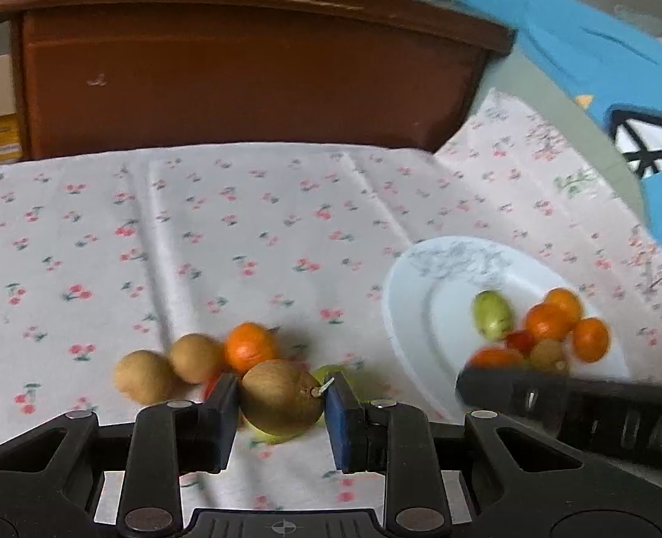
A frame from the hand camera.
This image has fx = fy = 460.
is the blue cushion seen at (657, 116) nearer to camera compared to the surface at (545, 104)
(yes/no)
Yes.
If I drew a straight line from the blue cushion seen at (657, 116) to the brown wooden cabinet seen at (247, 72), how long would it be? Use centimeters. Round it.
36 centimeters.
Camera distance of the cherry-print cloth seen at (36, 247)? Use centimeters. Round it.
27 centimeters.
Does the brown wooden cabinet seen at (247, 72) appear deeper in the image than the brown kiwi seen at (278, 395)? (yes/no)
Yes.
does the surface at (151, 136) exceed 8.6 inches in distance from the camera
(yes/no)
Yes.
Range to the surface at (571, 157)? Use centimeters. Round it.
39 centimeters.
